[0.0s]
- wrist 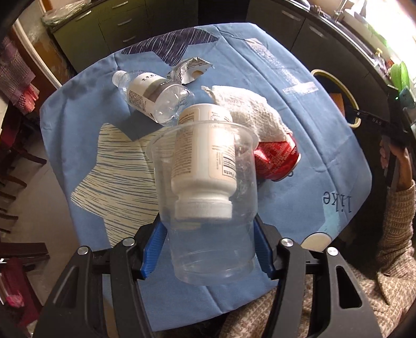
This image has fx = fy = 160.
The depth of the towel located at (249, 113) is 17 cm.
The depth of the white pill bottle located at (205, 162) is 9 cm.
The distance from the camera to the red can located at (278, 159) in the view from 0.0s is 17 cm.
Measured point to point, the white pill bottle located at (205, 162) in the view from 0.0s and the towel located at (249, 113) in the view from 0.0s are 11 cm apart.
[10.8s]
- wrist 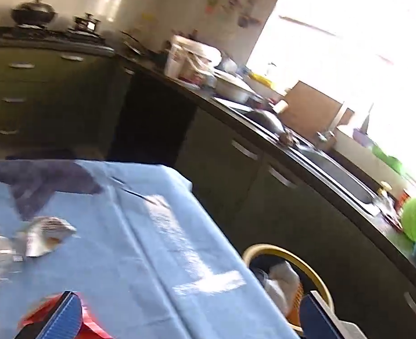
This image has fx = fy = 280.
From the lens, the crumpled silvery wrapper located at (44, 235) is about 28 cm away.
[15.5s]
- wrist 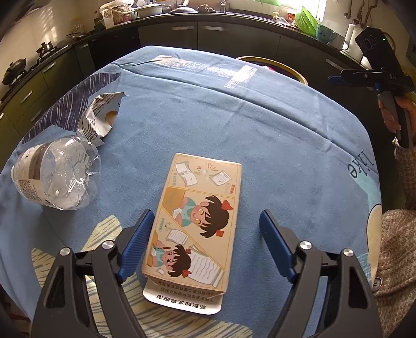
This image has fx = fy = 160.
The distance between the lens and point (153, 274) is 8 cm.
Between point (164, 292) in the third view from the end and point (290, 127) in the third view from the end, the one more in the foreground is point (164, 292) in the third view from the end.
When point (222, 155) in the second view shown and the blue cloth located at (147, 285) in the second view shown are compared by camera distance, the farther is point (222, 155) in the second view shown.
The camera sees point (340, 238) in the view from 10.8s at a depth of 76 cm.
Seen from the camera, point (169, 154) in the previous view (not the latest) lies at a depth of 133 cm.
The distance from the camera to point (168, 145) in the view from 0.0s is 9 cm.
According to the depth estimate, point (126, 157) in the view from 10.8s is 162 cm from the camera.
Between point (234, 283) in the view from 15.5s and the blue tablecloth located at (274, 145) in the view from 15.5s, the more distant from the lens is the blue tablecloth located at (274, 145) in the view from 15.5s.
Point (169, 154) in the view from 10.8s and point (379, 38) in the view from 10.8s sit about 129 cm from each other.
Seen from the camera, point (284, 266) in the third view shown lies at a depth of 7 cm.
